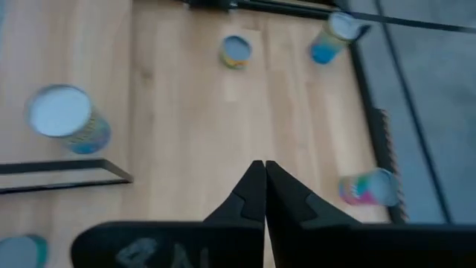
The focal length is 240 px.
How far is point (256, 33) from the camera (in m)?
0.571
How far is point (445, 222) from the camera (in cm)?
157.3
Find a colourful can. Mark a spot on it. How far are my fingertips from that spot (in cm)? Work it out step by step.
Where the fingertips would meet: at (261, 172), depth: about 10.9 cm
Colourful can: at (369, 188), depth: about 42.4 cm
Forward = object depth - fingertip depth = 42.4 - 10.9 = 31.5 cm
Right of the fingertips: about 22.3 cm
Down from the fingertips: about 8.3 cm
Total distance = sqrt(forward^2 + right^2 + down^2) = sqrt(31.5^2 + 22.3^2 + 8.3^2) = 39.5 cm
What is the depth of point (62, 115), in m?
0.286
